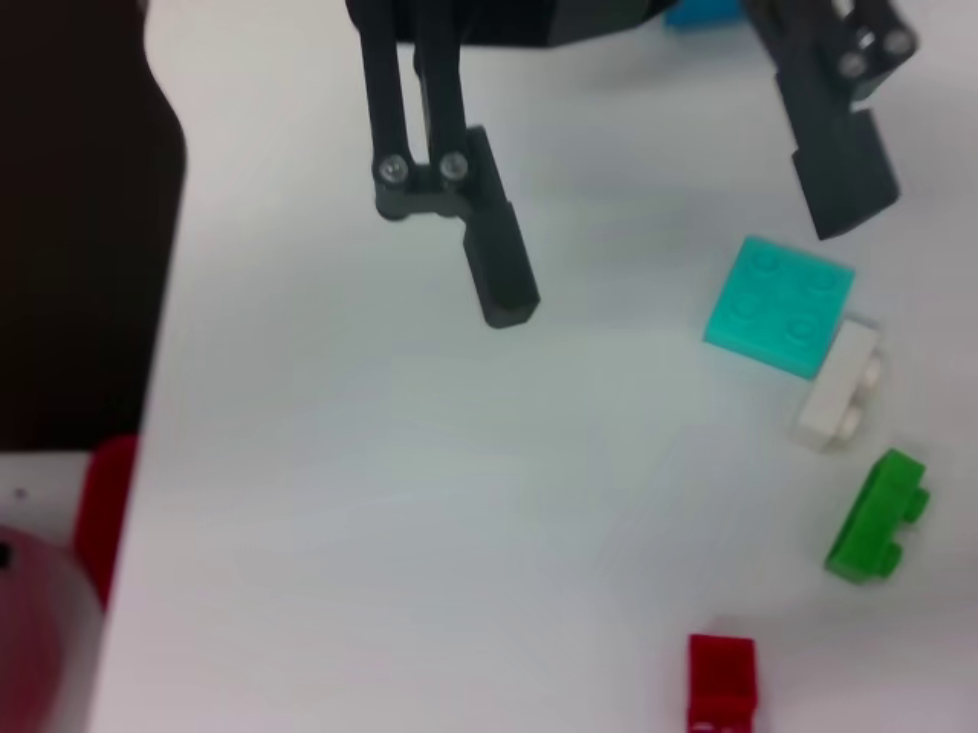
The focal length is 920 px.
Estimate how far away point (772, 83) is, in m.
0.293
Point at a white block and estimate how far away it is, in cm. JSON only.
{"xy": [839, 391], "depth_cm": 24.4}
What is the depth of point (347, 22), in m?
0.323
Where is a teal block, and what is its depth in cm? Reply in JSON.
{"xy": [780, 306], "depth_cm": 25.6}
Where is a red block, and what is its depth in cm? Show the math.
Location: (718, 678)
Edge pixels: (688, 683), (757, 683)
Apparent size = 757 - 688 = 69 px
True size ≈ 1.6 cm
Distance from the camera = focal length · true size / apparent size = 920 · 1.6 / 69 = 21.3 cm
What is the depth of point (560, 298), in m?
0.274
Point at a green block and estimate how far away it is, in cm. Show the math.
Location: (874, 515)
Edge pixels: (851, 583), (913, 458)
Apparent size = √((913 - 851)² + (583 - 458)²) = 140 px
True size ≈ 3.5 cm
Distance from the camera = focal length · true size / apparent size = 920 · 3.5 / 140 = 23.0 cm
